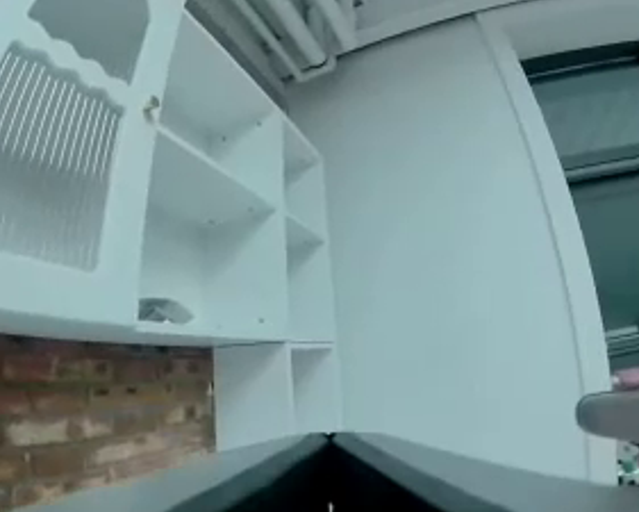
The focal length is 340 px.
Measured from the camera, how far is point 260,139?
910 mm

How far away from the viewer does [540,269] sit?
3.486ft

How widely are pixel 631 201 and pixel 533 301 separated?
2.654ft

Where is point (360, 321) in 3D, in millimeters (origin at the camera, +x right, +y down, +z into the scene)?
(155, 250, 1275)

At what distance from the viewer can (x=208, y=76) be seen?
765 millimetres

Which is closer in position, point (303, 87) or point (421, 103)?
point (421, 103)

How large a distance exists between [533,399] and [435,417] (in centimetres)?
33.5

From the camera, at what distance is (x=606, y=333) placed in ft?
3.89

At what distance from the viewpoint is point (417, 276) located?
1.23 metres

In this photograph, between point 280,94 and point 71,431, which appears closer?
point 71,431

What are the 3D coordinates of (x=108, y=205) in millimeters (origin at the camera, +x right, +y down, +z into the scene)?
(-267, -64, 392)

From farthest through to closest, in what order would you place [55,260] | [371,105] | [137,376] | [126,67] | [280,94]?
[280,94] → [371,105] → [137,376] → [126,67] → [55,260]

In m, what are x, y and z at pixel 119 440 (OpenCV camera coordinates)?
(-0.426, 0.391, 0.618)

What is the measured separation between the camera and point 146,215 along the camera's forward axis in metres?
0.73

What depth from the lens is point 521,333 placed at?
1.04 m

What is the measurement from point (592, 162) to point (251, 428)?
1.68 meters

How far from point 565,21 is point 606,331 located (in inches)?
56.32

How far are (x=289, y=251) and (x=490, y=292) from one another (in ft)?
2.30

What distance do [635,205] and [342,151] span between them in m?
1.37

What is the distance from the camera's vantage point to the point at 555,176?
1101 mm

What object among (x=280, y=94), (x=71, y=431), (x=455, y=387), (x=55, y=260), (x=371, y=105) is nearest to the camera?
(x=55, y=260)

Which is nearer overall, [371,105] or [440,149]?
[440,149]

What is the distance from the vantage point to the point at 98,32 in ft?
1.32
